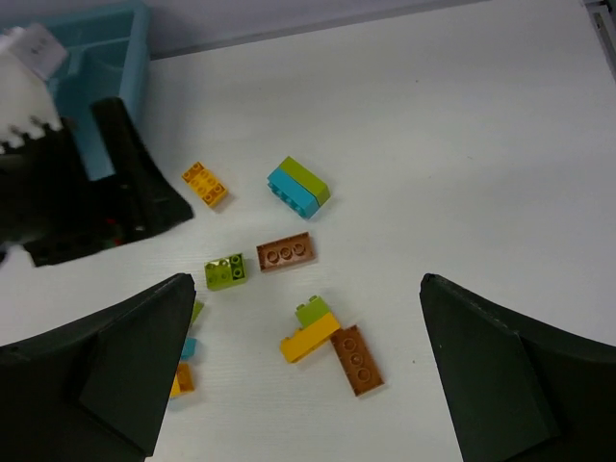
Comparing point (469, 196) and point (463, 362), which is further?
point (469, 196)

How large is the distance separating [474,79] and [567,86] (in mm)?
105

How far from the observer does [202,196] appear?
0.47 metres

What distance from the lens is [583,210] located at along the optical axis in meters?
0.40

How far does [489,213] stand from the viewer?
41.6 cm

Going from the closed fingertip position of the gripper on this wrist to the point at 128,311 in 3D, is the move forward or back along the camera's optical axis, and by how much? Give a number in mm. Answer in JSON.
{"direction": "back", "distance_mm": 45}

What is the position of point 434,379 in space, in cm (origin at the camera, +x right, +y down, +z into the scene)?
(12.8, 14.8, 37.1)

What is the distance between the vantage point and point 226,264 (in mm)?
432

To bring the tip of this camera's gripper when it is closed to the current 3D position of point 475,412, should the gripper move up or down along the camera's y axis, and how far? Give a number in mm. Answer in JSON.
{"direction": "down", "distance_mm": 28}

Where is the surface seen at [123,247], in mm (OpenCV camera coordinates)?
(-234, 24, 489)

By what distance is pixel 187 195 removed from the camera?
497 mm

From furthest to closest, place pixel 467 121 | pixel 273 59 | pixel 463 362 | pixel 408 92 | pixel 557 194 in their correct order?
pixel 273 59
pixel 408 92
pixel 467 121
pixel 557 194
pixel 463 362

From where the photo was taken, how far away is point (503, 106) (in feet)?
1.50

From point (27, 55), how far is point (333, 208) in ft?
1.03

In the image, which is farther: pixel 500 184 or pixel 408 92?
pixel 408 92

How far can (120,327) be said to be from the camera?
0.313 ft

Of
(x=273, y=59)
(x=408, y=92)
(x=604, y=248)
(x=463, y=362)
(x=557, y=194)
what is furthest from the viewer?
(x=273, y=59)

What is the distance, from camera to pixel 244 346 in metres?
0.42

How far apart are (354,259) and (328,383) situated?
0.13 metres

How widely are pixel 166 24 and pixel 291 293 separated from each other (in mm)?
453

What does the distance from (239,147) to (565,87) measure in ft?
1.35

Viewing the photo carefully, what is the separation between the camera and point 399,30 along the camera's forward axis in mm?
526

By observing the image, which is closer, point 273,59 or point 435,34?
point 435,34

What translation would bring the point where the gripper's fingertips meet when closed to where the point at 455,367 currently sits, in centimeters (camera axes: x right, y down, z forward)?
(4.5, 2.1, -3.6)

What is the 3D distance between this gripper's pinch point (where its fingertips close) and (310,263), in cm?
28.7

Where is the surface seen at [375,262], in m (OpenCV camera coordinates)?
(0.079, 0.036, 0.422)

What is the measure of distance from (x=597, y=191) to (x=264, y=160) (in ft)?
1.25
